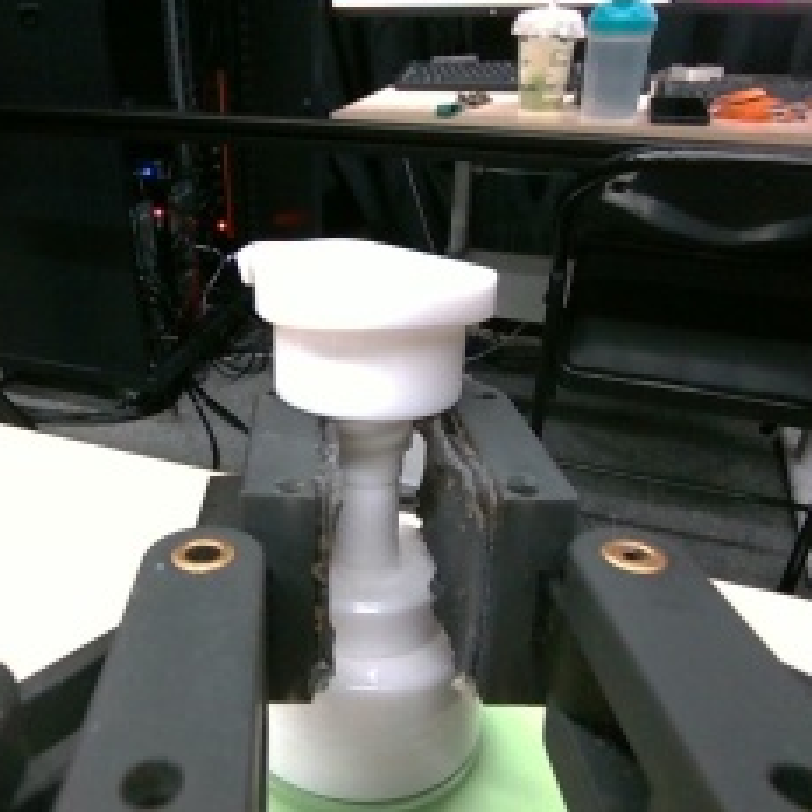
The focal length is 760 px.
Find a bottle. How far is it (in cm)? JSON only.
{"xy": [624, 19], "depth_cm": 100.1}
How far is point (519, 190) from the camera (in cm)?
193.6
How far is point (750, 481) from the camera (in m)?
1.539
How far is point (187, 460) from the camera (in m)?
1.707
